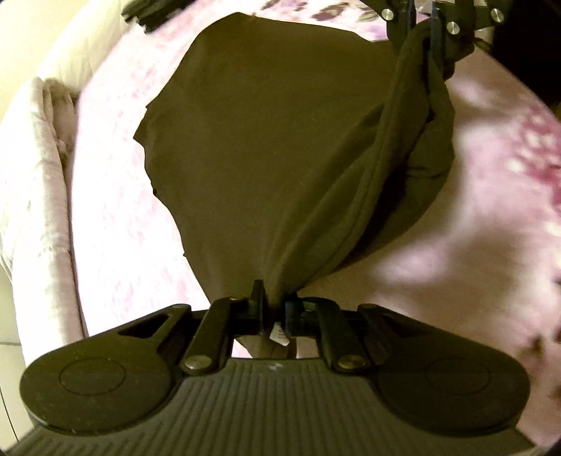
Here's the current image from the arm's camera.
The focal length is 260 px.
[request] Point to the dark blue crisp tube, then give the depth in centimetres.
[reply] This photo doesn't show any dark blue crisp tube.
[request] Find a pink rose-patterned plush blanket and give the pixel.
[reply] [116, 196]
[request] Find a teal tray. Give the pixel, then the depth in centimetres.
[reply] I'd need a view that shows the teal tray, and this one doesn't.
